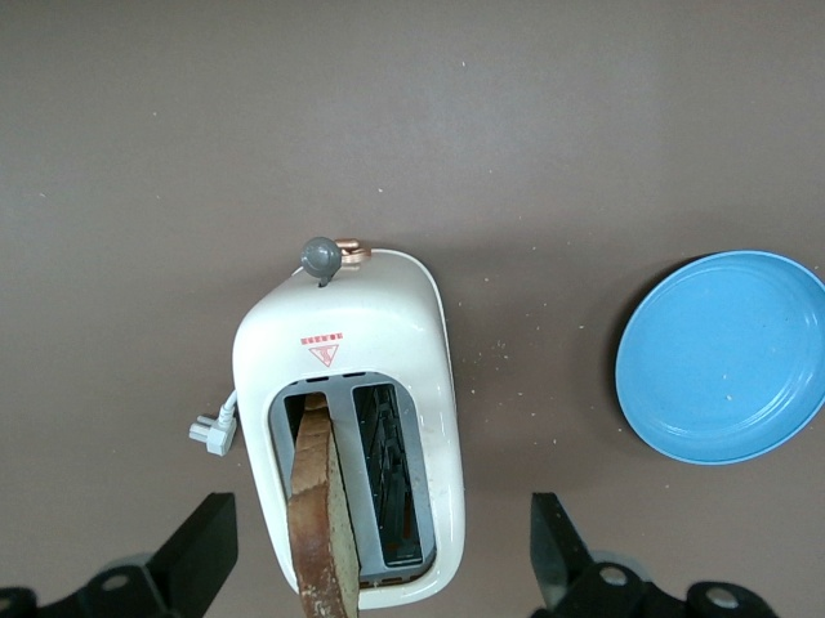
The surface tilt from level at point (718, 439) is 24°.
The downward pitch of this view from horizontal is 77°.
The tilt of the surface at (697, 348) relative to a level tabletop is 1°.
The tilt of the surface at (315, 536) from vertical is 54°.
